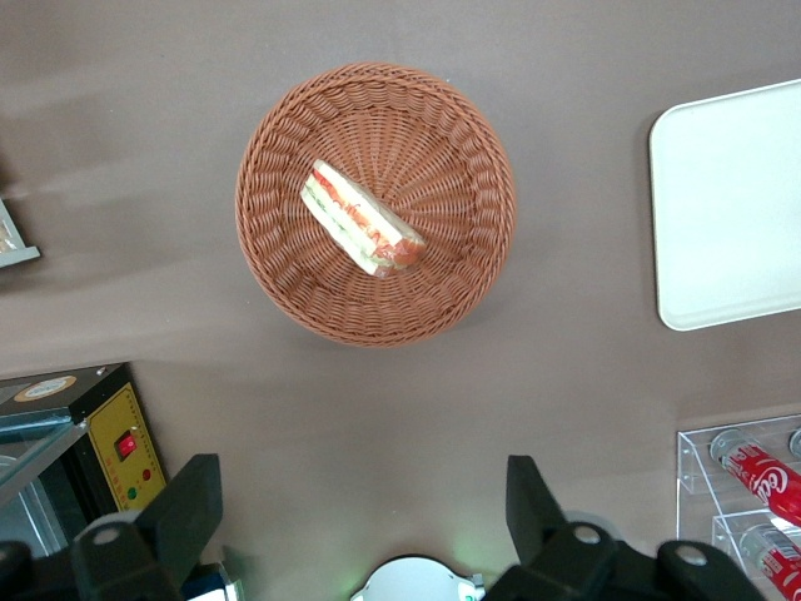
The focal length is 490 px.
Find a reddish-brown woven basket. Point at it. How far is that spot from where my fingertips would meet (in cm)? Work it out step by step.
Where the fingertips would meet: at (367, 462), depth ≈ 16.3 cm
Reddish-brown woven basket: at (269, 238), depth ≈ 53.7 cm
Forward = object depth - fingertip depth = 53.7 - 16.3 = 37.4 cm
Right of the fingertips ≈ -13.6 cm
Down from the fingertips ≈ -12.8 cm
Total distance = √(forward² + right² + down²) = √(37.4² + (-13.6)² + (-12.8)²) = 41.8 cm
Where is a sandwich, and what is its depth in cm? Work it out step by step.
Pixel: (362, 223)
Edges: (338, 244), (375, 200)
Span in pixels = √((375 - 338)² + (244 - 200)²) = 57 px
True span ≈ 5.5 cm
Distance = focal length · true span / span in pixels = 490 · 5.5 / 57 = 47.3 cm
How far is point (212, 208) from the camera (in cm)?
55.5
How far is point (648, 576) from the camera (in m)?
0.097
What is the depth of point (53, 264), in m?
0.573
